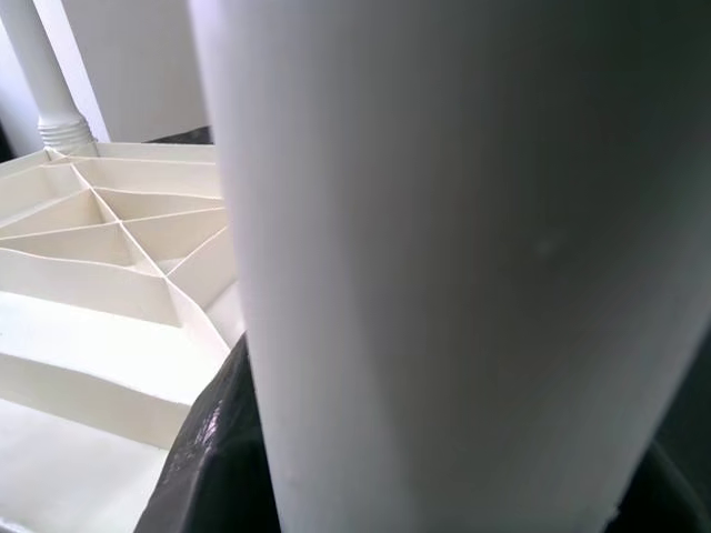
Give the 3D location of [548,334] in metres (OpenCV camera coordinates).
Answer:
(0.021, 0.008, 0.049)

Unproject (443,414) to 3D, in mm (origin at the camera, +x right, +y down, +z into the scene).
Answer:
(11, 19, 54)

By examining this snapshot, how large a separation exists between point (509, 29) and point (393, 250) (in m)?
0.02

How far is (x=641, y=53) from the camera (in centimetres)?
3.9

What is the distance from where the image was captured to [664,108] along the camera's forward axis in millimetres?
41

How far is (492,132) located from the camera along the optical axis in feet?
0.14

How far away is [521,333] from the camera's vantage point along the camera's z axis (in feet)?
0.16

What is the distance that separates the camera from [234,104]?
0.05 meters

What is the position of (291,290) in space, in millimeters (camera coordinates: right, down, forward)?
(-8, 4, 55)

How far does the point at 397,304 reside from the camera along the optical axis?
0.05m

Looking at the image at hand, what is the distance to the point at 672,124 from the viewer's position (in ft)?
0.14

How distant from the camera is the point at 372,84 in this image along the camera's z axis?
4.3 cm

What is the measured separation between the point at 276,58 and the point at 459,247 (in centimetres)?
2.7

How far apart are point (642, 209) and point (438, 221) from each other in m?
0.02

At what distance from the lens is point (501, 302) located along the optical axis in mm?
47
